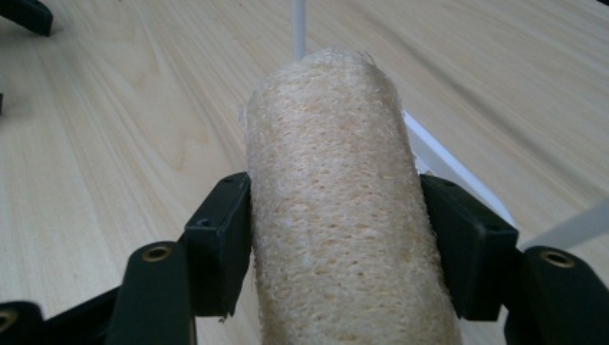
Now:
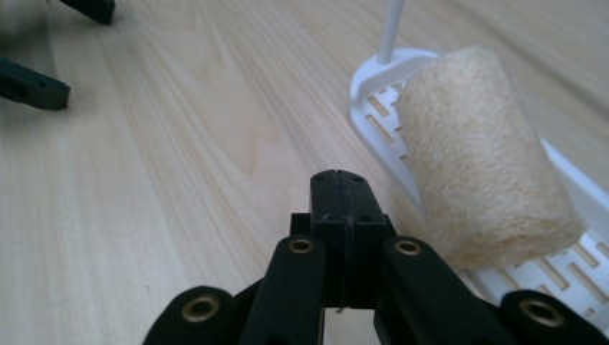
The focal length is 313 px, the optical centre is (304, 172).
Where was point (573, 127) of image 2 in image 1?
[460, 123]
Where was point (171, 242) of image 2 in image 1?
[101, 234]
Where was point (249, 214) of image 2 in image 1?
[175, 206]
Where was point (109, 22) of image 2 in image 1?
[48, 33]
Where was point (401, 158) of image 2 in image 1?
hidden
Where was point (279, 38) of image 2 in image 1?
[213, 49]
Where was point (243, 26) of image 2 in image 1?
[180, 38]
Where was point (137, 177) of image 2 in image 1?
[70, 177]
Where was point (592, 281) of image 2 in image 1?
hidden
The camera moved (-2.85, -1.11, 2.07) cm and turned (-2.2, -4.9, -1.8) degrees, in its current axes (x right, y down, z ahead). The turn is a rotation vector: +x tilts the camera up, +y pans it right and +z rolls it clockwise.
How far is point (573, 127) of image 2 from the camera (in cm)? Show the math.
Match in image 1: (460, 123)
Lens distortion: small
With the camera's turn undone = (460, 123) rotated by (2.2, 4.9, 1.8) degrees = (498, 114)
Shift in x = 498 - 573 = -75 px
Pixels from centre = 498 - 304 = 194 px
Depth = (focal length * move right - pixels from centre * move ahead) / shift = (313 * (-2.85) - 194 * 2.07) / (-75) = (-892.05 - 401.58) / (-75) = -1293.63 / (-75) = 17.2 cm
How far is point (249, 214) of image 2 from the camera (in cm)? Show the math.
Match in image 1: (175, 206)
Lens distortion: small
With the camera's turn undone = (175, 206) rotated by (2.2, 4.9, 1.8) degrees = (205, 190)
Shift in x = 205 - 249 = -44 px
Pixels from centre = 205 - 304 = -99 px
Depth = (focal length * move right - pixels from centre * move ahead) / shift = (313 * (-2.85) - (-99) * 2.07) / (-44) = (-892.05 - (-204.93)) / (-44) = -687.12 / (-44) = 15.6 cm
